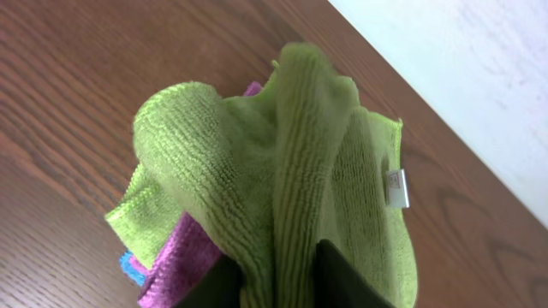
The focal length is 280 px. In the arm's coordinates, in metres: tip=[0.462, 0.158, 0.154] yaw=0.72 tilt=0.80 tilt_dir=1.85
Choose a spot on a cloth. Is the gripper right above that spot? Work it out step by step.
Cloth: pixel (210, 168)
Where the gripper would land: (273, 252)
Error right in the picture: about -0.024 m
Error up in the picture: about 0.027 m
Picture right, in the arm's axes = (cos(yaw), sin(yaw)) = (cos(0.72), sin(0.72)) = (0.752, 0.659)
Picture up, in the arm's axes = (-sin(yaw), cos(yaw)) = (-0.659, 0.752)
Move = error right * picture right + error up * picture up = -0.024 * (0.752, 0.659) + 0.027 * (-0.659, 0.752) = (-0.036, 0.004) m
New position = tip + move = (0.462, 0.158) + (-0.036, 0.004) = (0.426, 0.162) m
Length of the move = sqrt((-0.036)^2 + 0.004^2) = 0.036 m
Lined up (within 0.02 m)? 0.036 >= 0.02, so no
